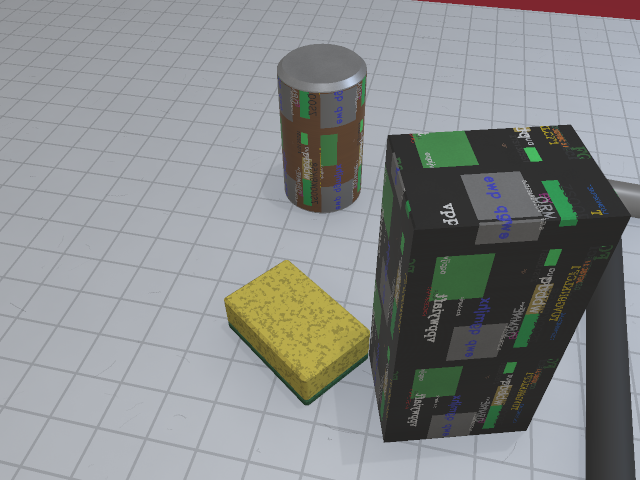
- In this photo, does the sponge at column 297, row 330 lie less than 600 mm from the point the shot was taken from? Format: JSON
- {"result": true}
- Give me the difference in range between the can at column 322, row 125 and the box at column 483, row 274, the first being farther. I need it in mm. Format: JSON
- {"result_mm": 180}
- Say which is more distant from the camera: point column 587, row 402 or point column 237, row 197. Format: JSON
- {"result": "point column 237, row 197"}
- Compute the depth of point column 4, row 43 in camera coordinates. I need it in mm. Format: JSON
- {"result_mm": 719}
- What's the straight distance from point column 328, row 343 over to point column 237, row 197 in mm? Format: JSON
- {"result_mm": 193}
- point column 146, row 243 or point column 634, row 430 nearer to camera
Format: JSON
- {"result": "point column 634, row 430"}
- Give the depth of point column 458, row 205 relative to the camera. I need it in mm. Format: JSON
- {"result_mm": 241}
